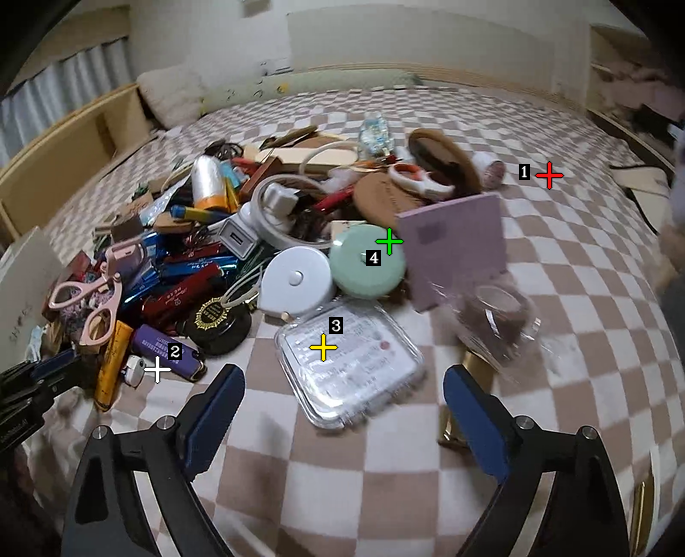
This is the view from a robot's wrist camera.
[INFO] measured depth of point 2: 0.163 m
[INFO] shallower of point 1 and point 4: point 4
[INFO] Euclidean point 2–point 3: 0.136 m
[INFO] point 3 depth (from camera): 0.156 m
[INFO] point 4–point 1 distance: 0.356 m
